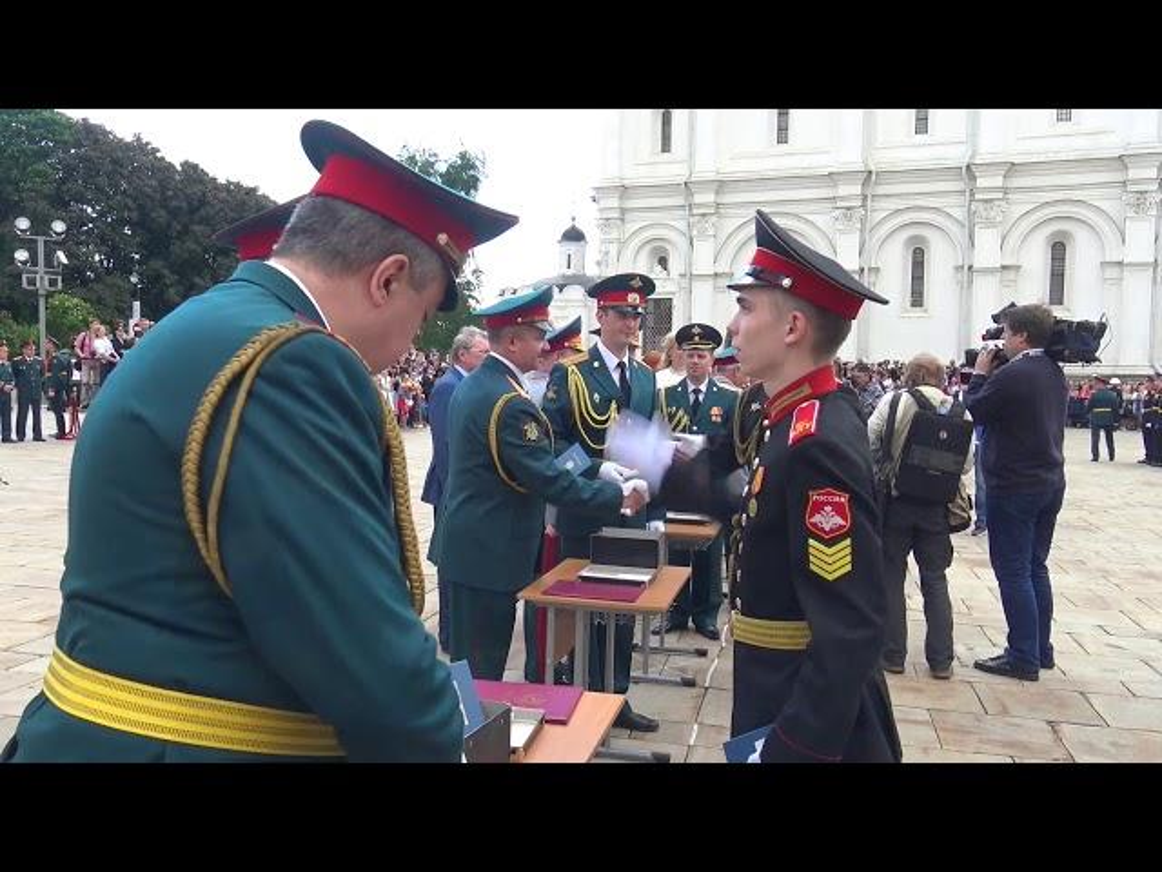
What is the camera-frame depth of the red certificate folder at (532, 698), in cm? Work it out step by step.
Opposite edges: (474, 683), (585, 693)
True size across the view ≈ 30.0 cm
Size in the image = √((585 − 474)² + (693 − 683)²) = 111 px
Focal length ≈ 950 px
Depth = focal length × true size / size in the image = 950 × 30.0 / 111 = 256.8 cm
